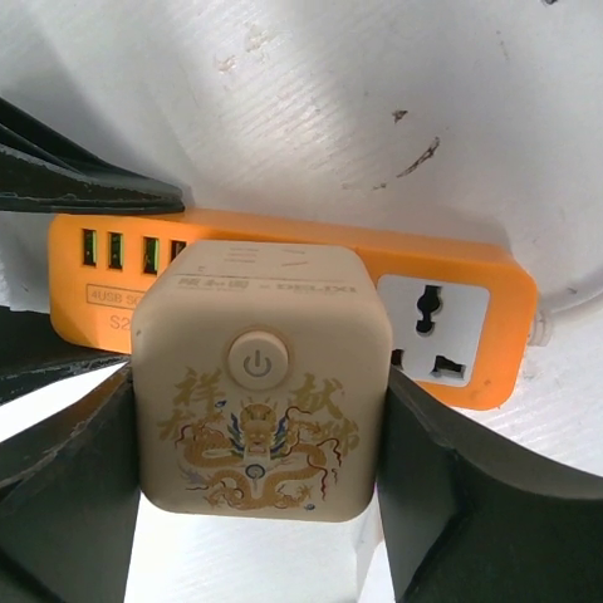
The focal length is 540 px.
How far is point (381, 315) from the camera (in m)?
0.11
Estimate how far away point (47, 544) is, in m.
0.07
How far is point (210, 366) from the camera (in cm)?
11.0
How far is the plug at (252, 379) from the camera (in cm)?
11.1
